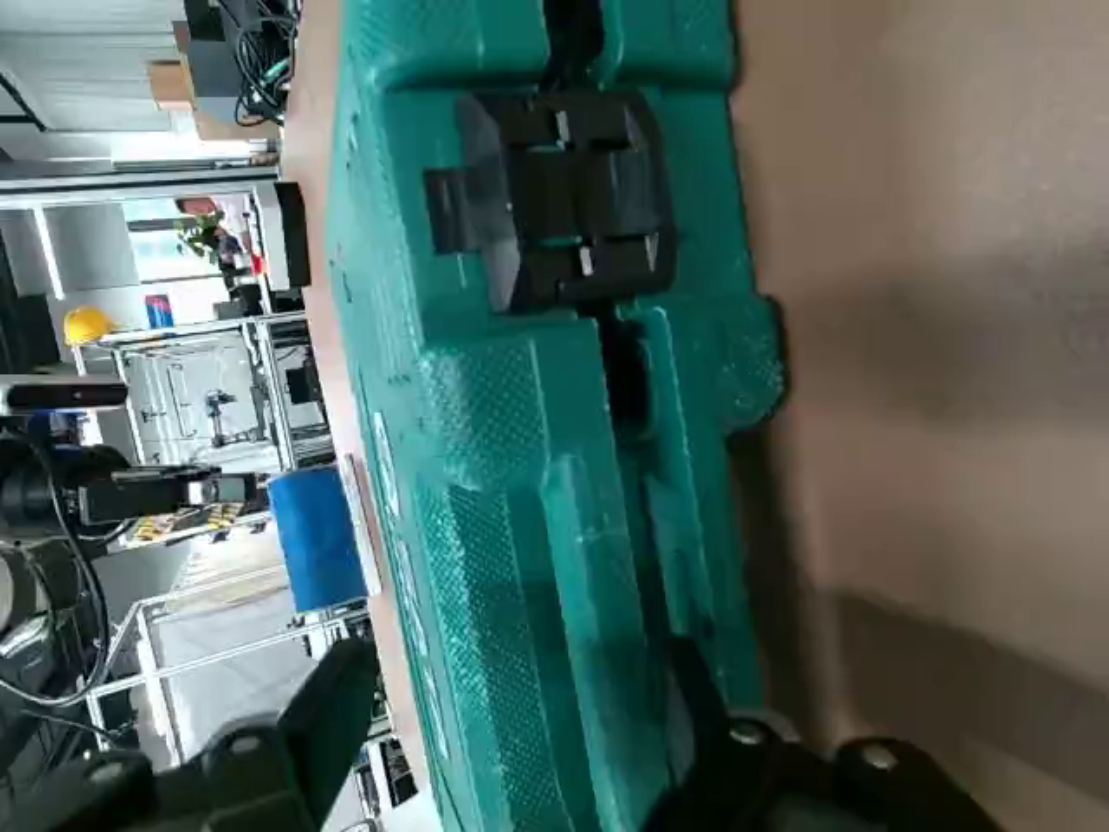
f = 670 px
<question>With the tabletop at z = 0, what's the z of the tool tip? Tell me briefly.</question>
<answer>The tool tip's height over the tabletop is 76 mm.</answer>
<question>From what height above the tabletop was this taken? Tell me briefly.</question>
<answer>The lens's height over the tabletop is 120 mm.</answer>
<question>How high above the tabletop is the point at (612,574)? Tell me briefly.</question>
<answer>Measured up from the tabletop, the point at (612,574) is at 58 mm.</answer>
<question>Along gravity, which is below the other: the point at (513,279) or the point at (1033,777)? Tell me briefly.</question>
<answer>Of the point at (513,279) and the point at (1033,777), the point at (1033,777) is lower.</answer>
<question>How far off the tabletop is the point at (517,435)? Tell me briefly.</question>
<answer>Measured up from the tabletop, the point at (517,435) is at 73 mm.</answer>
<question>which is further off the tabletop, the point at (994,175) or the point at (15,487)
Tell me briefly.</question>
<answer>The one that's higher is the point at (15,487).</answer>
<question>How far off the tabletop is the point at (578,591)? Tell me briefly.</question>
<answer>Relative to the tabletop, the height of the point at (578,591) is 65 mm.</answer>
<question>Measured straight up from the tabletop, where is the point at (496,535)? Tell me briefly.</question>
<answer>Relative to the tabletop, the height of the point at (496,535) is 76 mm.</answer>
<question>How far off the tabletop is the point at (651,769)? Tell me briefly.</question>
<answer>Relative to the tabletop, the height of the point at (651,769) is 57 mm.</answer>
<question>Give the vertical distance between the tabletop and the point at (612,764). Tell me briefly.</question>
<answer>The point at (612,764) is 66 mm above the tabletop.</answer>
